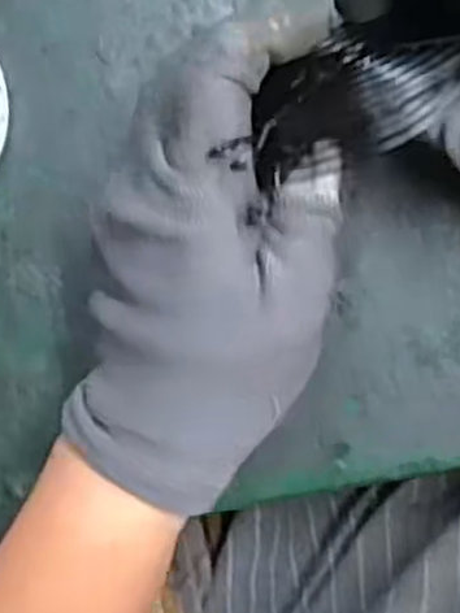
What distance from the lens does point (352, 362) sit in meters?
0.332

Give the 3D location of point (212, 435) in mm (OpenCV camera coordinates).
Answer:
(-5, 36, 278)

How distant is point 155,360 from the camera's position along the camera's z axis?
276mm

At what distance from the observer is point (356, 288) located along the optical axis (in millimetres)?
330

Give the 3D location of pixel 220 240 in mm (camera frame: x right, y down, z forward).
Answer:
(-3, -18, 266)

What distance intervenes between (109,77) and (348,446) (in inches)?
6.06

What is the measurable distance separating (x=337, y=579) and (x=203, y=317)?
6.33 inches

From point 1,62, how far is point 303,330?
6.10 inches

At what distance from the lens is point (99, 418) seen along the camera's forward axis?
0.284 metres

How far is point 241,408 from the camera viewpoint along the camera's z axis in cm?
27.7

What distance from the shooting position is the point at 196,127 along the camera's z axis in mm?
261

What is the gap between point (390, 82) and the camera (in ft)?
0.894

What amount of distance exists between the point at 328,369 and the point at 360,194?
0.201ft

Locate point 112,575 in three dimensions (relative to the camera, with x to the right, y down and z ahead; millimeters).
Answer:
(-34, 78, 291)

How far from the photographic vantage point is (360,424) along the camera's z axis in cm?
33.2

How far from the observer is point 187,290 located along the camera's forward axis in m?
0.269

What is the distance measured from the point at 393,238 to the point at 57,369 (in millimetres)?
126
